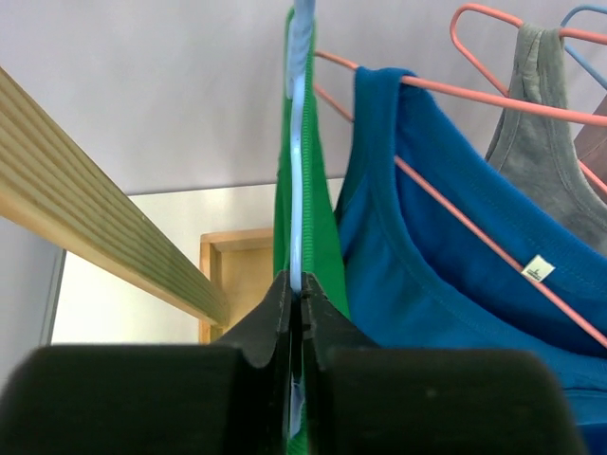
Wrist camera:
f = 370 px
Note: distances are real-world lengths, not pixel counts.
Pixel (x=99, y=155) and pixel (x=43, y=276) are 8.9 inches apart.
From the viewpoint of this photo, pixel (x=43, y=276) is 23.6 inches away.
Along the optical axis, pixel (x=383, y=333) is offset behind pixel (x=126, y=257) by 6.2 inches.
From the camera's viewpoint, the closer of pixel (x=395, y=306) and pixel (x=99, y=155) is pixel (x=395, y=306).
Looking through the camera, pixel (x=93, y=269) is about 23.6 inches away.
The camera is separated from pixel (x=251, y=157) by 23.7 inches.
